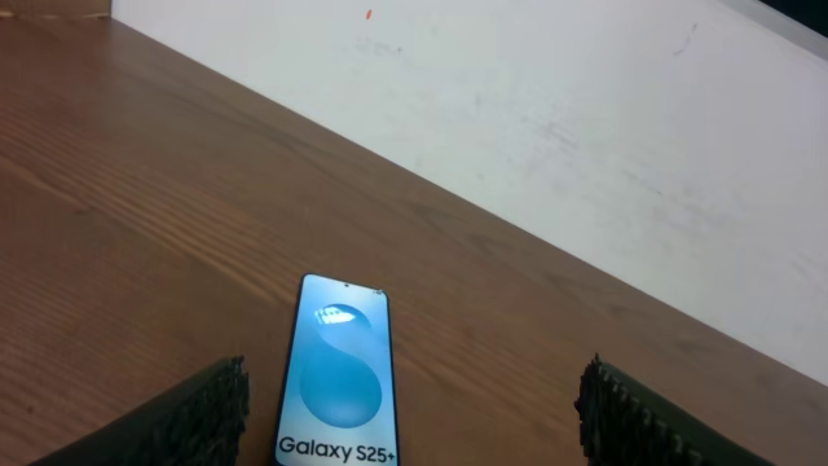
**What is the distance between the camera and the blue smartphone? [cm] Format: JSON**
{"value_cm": 26.5}

